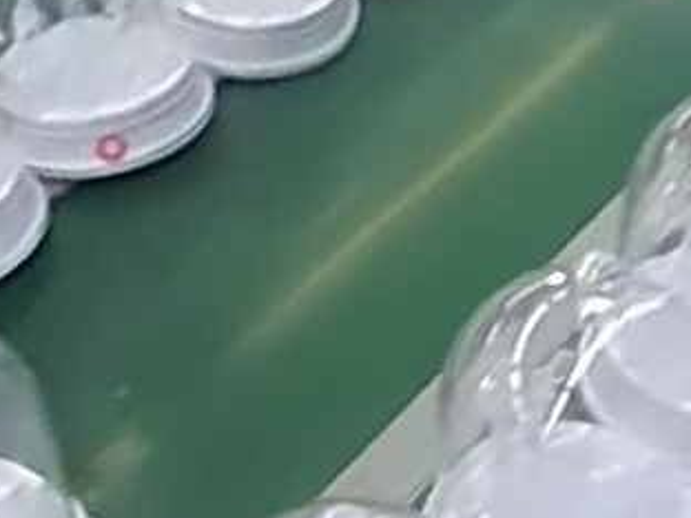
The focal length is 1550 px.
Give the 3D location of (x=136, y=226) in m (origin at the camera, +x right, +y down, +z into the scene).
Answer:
(-0.146, -0.022, 1.089)

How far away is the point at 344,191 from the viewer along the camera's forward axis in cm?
124.3

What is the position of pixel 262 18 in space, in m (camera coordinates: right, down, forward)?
(-0.060, -0.173, 1.125)

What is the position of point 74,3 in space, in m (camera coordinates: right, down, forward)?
(-0.185, -0.174, 1.065)

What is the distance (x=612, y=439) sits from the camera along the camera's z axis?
72.7 centimetres

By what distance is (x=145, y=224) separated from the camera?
1095mm

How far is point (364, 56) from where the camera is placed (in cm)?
118.1

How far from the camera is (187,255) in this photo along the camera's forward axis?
1.131m

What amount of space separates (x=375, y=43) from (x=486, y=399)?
22.23 inches

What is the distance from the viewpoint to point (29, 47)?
1062mm

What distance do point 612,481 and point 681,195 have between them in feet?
0.511

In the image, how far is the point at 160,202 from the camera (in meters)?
1.101

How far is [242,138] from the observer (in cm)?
113.0

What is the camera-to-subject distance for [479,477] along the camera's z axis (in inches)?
28.29
